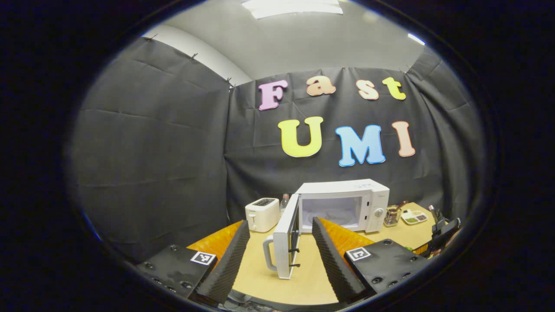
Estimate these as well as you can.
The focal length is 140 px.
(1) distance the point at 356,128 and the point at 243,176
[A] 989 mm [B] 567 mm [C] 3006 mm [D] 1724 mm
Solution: A
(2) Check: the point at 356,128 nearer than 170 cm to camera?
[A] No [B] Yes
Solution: B
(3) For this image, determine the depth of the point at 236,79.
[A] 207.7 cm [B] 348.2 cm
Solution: A
